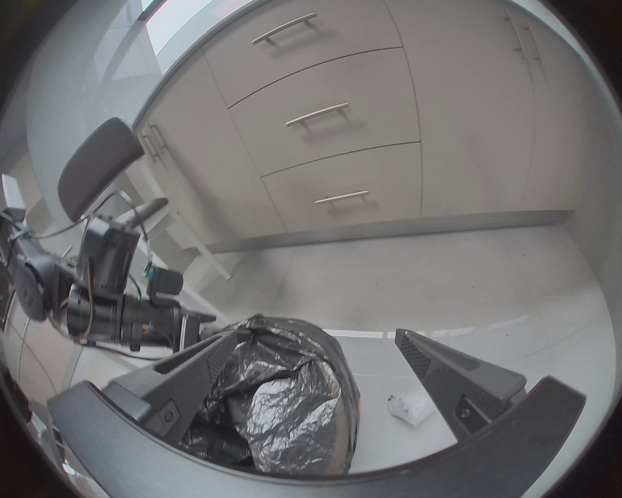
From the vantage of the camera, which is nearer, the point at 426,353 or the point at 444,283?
the point at 426,353

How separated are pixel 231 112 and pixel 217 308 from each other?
679mm

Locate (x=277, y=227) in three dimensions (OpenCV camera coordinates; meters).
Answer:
(-0.125, -0.084, 0.622)

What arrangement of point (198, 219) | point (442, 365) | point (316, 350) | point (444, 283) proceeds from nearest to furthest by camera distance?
point (442, 365) < point (316, 350) < point (444, 283) < point (198, 219)

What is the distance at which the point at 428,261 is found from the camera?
1.515ft

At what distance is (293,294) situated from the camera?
54.7 centimetres

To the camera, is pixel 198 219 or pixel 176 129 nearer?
pixel 176 129

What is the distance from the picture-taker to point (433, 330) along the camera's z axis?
32.1cm

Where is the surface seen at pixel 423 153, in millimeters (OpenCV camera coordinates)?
(276, -235, 330)

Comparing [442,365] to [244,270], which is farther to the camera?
[244,270]

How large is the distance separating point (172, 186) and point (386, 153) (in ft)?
2.691

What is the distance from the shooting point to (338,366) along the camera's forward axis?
14.9 centimetres

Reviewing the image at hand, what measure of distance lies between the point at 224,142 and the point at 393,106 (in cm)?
46.2

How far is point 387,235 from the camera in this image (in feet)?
1.975

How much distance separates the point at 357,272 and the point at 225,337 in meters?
0.495

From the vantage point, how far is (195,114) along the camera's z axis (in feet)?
1.176

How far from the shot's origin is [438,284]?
39.7 cm

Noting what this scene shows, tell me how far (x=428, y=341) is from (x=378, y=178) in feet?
1.426

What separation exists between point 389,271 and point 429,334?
217mm

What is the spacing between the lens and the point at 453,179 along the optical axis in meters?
0.345

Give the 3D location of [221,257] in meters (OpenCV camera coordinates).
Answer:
(-0.513, 0.044, 0.899)

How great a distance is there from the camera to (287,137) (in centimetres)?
38.5

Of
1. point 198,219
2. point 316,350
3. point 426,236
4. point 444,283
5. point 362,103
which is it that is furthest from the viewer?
point 198,219
